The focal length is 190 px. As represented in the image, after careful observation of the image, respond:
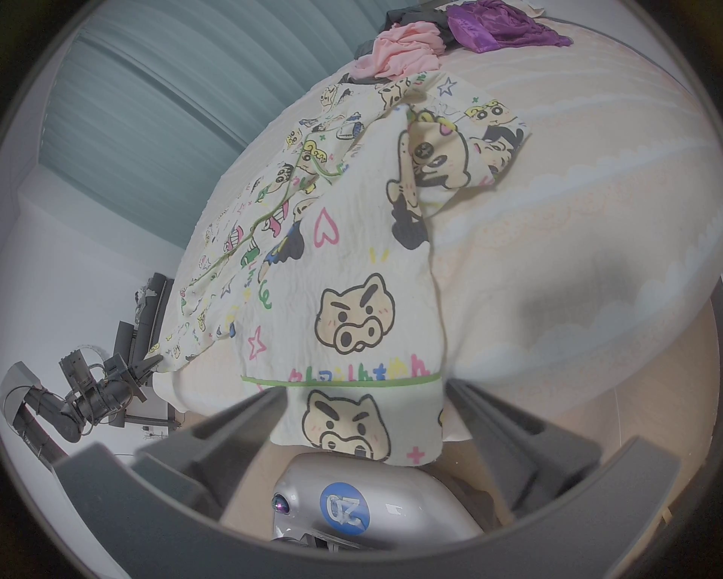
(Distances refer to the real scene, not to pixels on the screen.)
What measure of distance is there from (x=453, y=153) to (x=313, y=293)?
11.3 centimetres

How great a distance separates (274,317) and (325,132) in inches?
8.61

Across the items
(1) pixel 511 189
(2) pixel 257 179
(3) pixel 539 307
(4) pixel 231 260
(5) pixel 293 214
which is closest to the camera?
(3) pixel 539 307

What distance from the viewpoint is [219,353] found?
0.18 metres

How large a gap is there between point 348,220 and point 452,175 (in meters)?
0.06

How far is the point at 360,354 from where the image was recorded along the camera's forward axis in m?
0.09

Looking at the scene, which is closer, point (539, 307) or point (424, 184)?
point (539, 307)

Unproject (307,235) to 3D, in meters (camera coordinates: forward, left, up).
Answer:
(0.117, 0.033, 0.034)

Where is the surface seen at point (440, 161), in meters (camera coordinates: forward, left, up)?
(0.090, -0.043, 0.069)

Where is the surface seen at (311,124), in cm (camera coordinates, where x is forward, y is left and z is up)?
(28.2, 8.8, 29.7)

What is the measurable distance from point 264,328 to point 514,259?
0.15m

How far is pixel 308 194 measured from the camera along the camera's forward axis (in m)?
0.18

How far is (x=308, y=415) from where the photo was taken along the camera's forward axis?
0.310ft

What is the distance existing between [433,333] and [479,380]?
0.03 meters

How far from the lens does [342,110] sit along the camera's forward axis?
9.47 inches

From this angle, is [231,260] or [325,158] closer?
[325,158]

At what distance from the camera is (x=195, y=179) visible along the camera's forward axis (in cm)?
122.8

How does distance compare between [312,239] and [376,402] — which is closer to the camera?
[376,402]

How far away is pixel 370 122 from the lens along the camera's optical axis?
0.572ft

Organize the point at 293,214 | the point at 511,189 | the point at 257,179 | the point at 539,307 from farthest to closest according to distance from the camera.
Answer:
the point at 257,179
the point at 293,214
the point at 511,189
the point at 539,307

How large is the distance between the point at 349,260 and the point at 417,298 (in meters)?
0.04

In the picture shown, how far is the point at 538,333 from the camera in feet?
0.20

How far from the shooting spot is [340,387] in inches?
3.58
